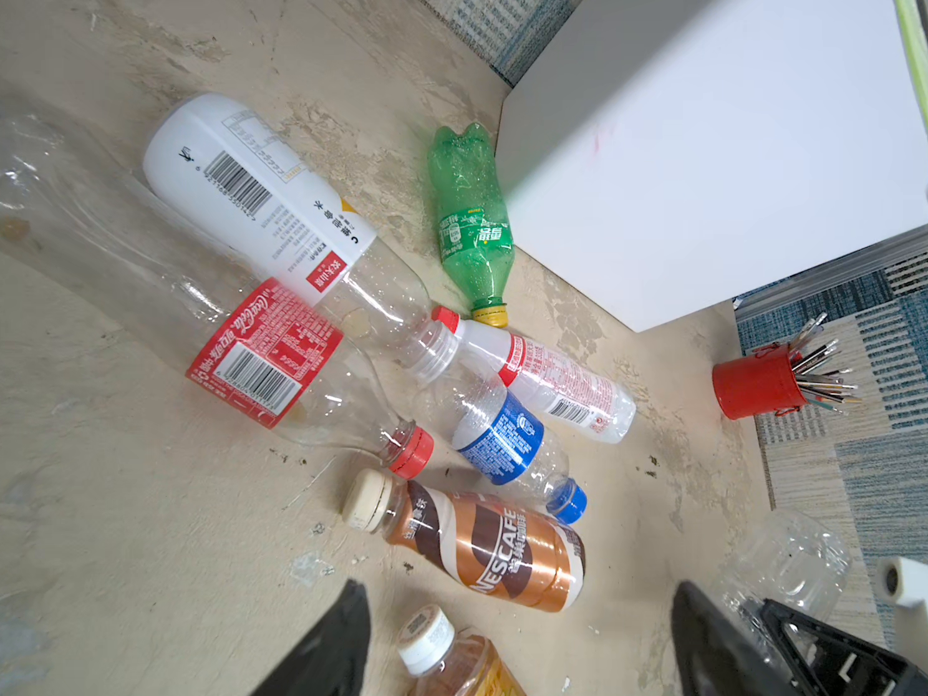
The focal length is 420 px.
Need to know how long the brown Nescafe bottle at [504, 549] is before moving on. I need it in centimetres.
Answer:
Approximately 16.1 cm
